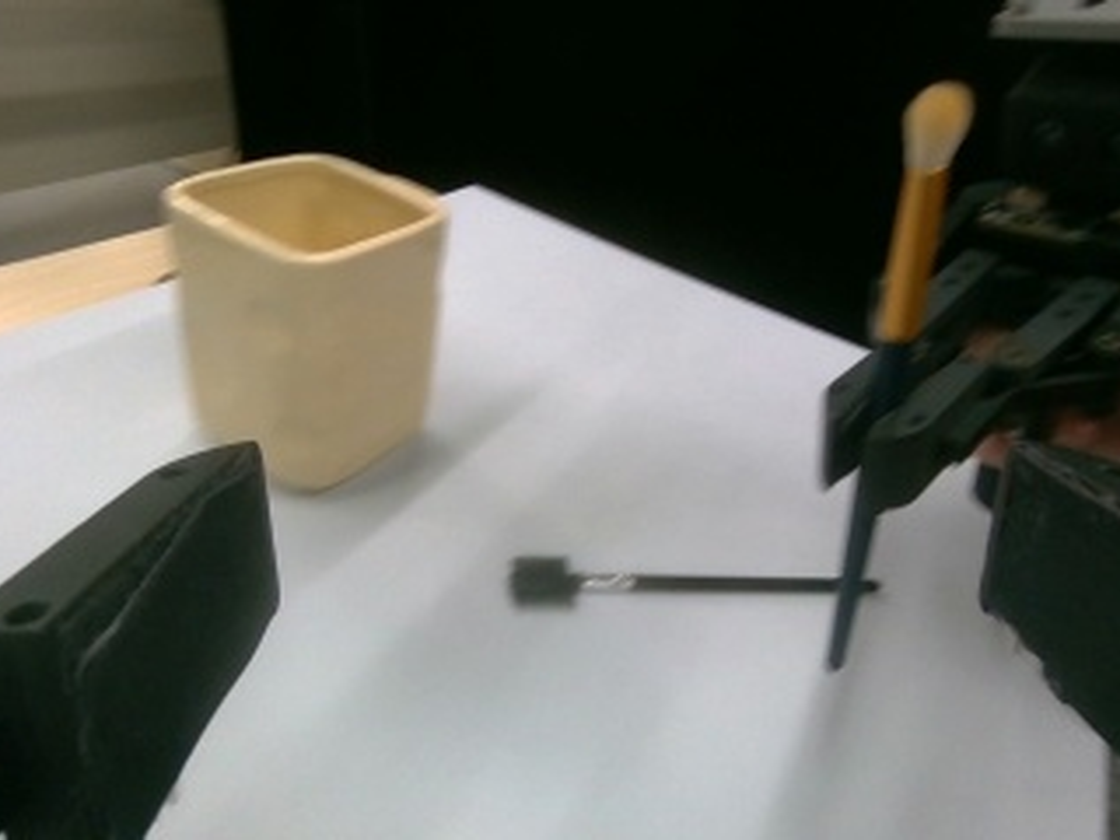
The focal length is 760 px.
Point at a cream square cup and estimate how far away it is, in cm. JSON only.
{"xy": [309, 211], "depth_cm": 33.1}
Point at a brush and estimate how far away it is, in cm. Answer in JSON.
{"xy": [939, 113], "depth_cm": 13.4}
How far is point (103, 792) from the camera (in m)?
0.060
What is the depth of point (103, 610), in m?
0.060
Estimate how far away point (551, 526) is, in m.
0.328
